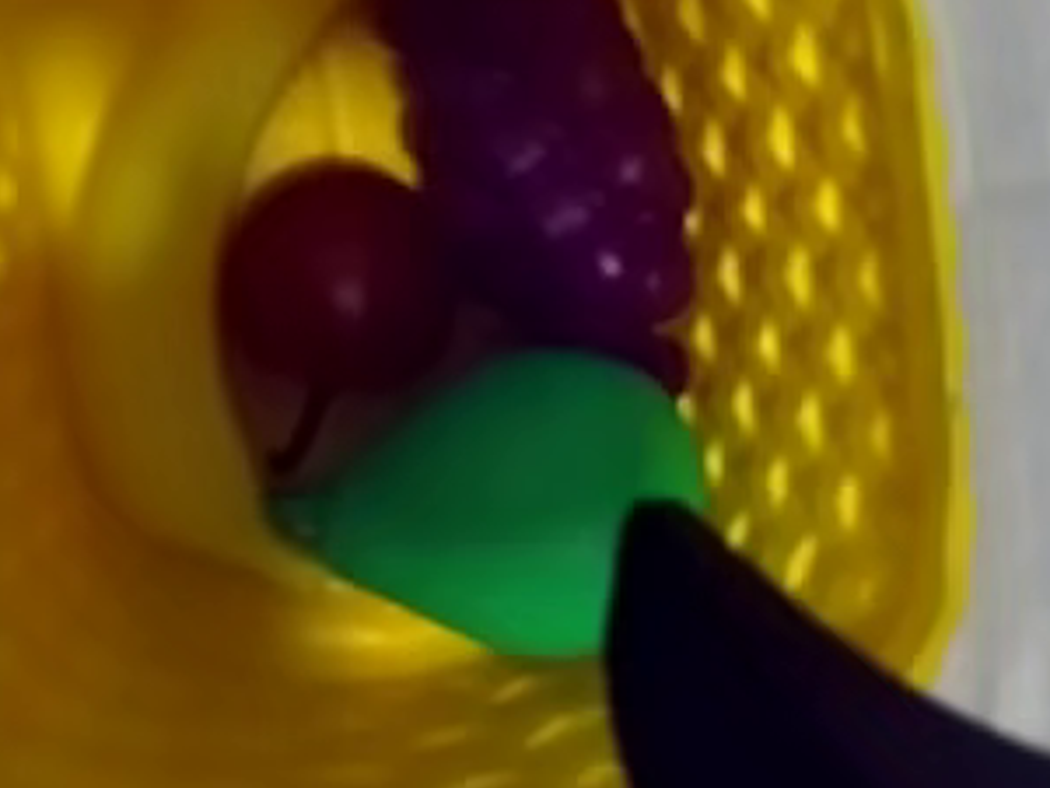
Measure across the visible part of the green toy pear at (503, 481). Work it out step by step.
Physical span ~ 6.0 cm
Edges: (411, 611), (593, 358)
Apparent span = sqrt((593 - 411)**2 + (611 - 358)**2) = 312 px
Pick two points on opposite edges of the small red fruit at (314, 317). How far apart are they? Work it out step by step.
Physical span ~ 4.5 cm
Edges: (232, 342), (450, 276)
Apparent span = sqrt((450 - 232)**2 + (342 - 276)**2) = 228 px
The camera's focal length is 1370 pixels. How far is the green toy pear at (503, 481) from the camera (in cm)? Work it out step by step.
Distance from the camera = focal length * physical span / apparent span = 1370 * 6.0 / 312 = 26.3 cm
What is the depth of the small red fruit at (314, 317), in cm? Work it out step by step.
Distance from the camera = focal length * physical span / apparent span = 1370 * 4.5 / 228 = 27.0 cm
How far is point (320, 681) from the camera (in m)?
0.26
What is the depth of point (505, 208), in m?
0.25
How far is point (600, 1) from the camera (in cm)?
25.2
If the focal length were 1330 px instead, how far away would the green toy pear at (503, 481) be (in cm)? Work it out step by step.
Distance from the camera = focal length * physical span / apparent span = 1330 * 6.0 / 312 = 25.6 cm
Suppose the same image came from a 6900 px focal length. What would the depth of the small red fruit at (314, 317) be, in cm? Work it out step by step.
Distance from the camera = focal length * physical span / apparent span = 6900 * 4.5 / 228 = 136.2 cm
